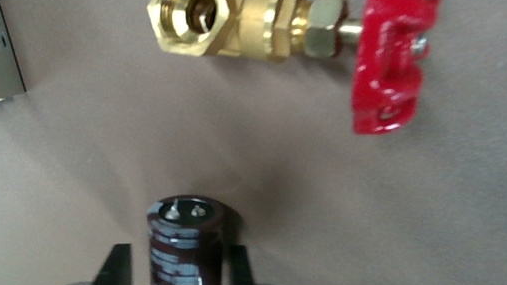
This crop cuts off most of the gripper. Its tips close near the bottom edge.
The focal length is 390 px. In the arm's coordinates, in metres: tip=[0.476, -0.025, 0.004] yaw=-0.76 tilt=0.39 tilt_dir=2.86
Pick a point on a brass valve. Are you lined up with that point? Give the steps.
Brass valve: at (279, 23)
Going straight down, the gripper lands at: (177, 279)
Offset right in the picture ≈ 0.042 m
Offset up in the picture ≈ 0.104 m
Picture right, in the arm's axes = (cos(yaw), sin(yaw)) = (cos(-0.76), sin(-0.76)) = (0.725, -0.689)
Picture up, in the arm's axes = (-sin(yaw), cos(yaw)) = (0.689, 0.725)
Move = offset right × picture right + offset up × picture up = 0.042 × (0.725, -0.689) + 0.104 × (0.689, 0.725) = (0.102, 0.046) m
Goal = tip + move = (0.476, -0.025) + (0.102, 0.046) = (0.578, 0.021) m
Length of the move = √(0.102² + 0.046²) = 0.112 m
Lined up (within 0.02 m)? 0.112 ≥ 0.02, so no
